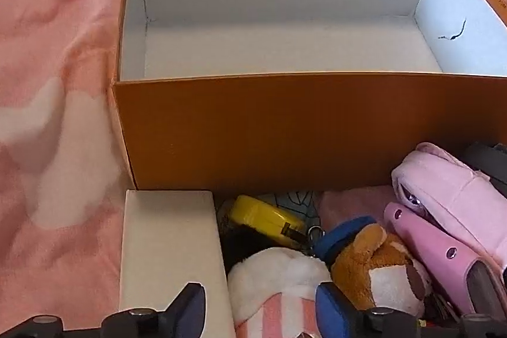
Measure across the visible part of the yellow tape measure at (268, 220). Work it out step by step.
True size ≈ 5.1 cm
Opposite edges: (232, 205), (305, 237)
Apparent size = √((305 - 232)² + (237 - 205)²) = 80 px
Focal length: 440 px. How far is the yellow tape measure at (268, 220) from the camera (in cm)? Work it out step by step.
Distance from the camera = focal length × true size / apparent size = 440 × 5.1 / 80 = 28.1 cm
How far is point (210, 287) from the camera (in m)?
0.23
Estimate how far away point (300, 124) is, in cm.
25.2
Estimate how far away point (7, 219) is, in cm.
21.2
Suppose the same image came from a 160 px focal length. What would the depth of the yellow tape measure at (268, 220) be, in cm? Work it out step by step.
Distance from the camera = focal length × true size / apparent size = 160 × 5.1 / 80 = 10.2 cm
